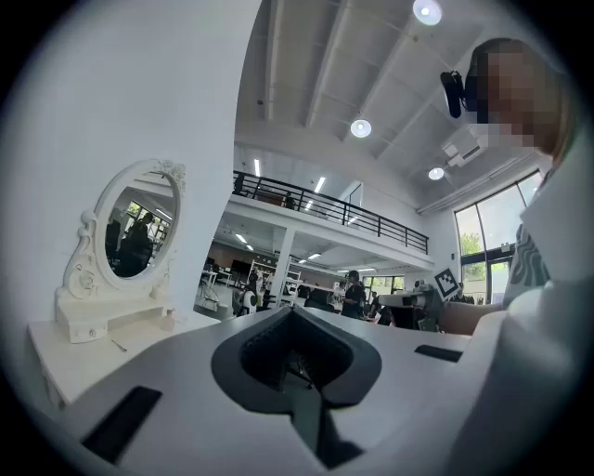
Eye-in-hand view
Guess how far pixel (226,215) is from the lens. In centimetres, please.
around 358.2 cm
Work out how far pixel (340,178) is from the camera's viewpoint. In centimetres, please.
around 533.2 cm
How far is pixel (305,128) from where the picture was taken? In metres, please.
around 4.262 m
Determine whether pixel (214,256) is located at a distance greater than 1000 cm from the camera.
no
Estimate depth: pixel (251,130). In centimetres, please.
around 399.5 cm
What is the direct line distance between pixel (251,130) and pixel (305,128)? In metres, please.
around 1.883 m
